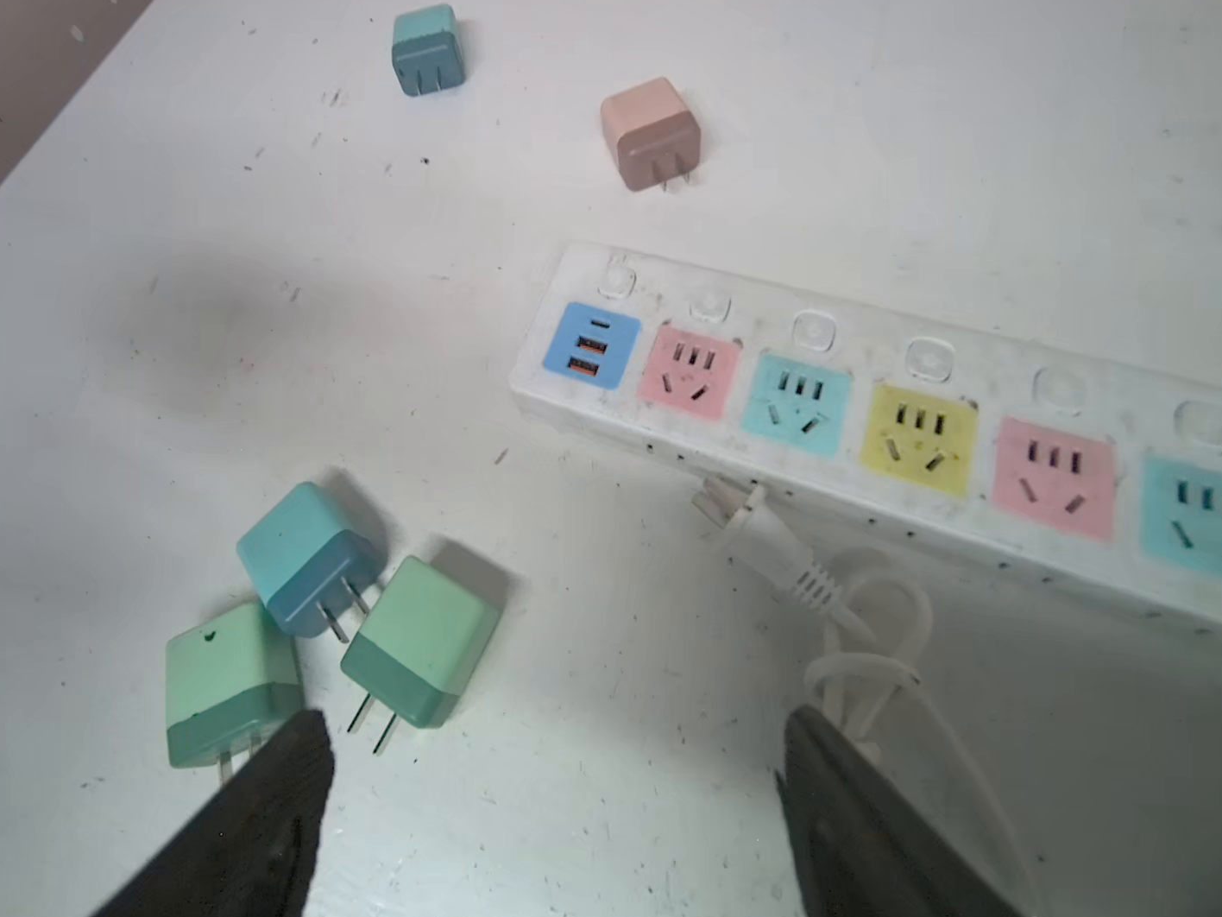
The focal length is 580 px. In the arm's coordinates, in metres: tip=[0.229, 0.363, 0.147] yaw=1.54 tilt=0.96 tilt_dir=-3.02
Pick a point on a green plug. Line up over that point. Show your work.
Green plug: pixel (420, 643)
Going straight down, the gripper lands at: (629, 727)
Gap right in the picture ≈ -0.071 m
Gap up in the picture ≈ 0.026 m
Picture right, in the arm's axes = (cos(yaw), sin(yaw)) = (cos(1.54), sin(1.54)) = (0.031, 1.000)
Picture up, in the arm's axes = (-sin(yaw), cos(yaw)) = (-1.000, 0.031)
Move = gap right × picture right + gap up × picture up = -0.071 × (0.031, 1.000) + 0.026 × (-1.000, 0.031) = (-0.028, -0.070) m
Target = tip + move = (0.229, 0.363) + (-0.028, -0.070) = (0.201, 0.293) m
Distance to move = √((-0.028)² + (-0.070)²) = 0.075 m
Lined up already (within 0.02 m)? 0.075 ≥ 0.02, so no
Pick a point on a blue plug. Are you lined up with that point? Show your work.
Blue plug: pixel (307, 553)
Going straight down, the gripper lands at: (629, 727)
Gap right in the picture ≈ -0.121 m
Gap up in the picture ≈ 0.058 m
Picture right, in the arm's axes = (cos(yaw), sin(yaw)) = (cos(1.54), sin(1.54)) = (0.031, 1.000)
Picture up, in the arm's axes = (-sin(yaw), cos(yaw)) = (-1.000, 0.031)
Move = gap right × picture right + gap up × picture up = -0.121 × (0.031, 1.000) + 0.058 × (-1.000, 0.031) = (-0.062, -0.119) m
Target = tip + move = (0.229, 0.363) + (-0.062, -0.119) = (0.167, 0.244) m
Distance to move = √((-0.062)² + (-0.119)²) = 0.134 m
Lined up (within 0.02 m)? 0.134 ≥ 0.02, so no
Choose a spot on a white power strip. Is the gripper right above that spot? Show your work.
White power strip: pixel (897, 422)
Going straight down, the gripper lands at: (629, 727)
Gap right in the picture ≈ 0.106 m
Gap up in the picture ≈ 0.091 m
Picture right, in the arm's axes = (cos(yaw), sin(yaw)) = (cos(1.54), sin(1.54)) = (0.031, 1.000)
Picture up, in the arm's axes = (-sin(yaw), cos(yaw)) = (-1.000, 0.031)
Move = gap right × picture right + gap up × picture up = 0.106 × (0.031, 1.000) + 0.091 × (-1.000, 0.031) = (-0.088, 0.109) m
Target = tip + move = (0.229, 0.363) + (-0.088, 0.109) = (0.141, 0.472) m
Distance to move = √((-0.088)² + 0.109²) = 0.140 m
Lined up (within 0.02 m)? 0.140 ≥ 0.02, so no
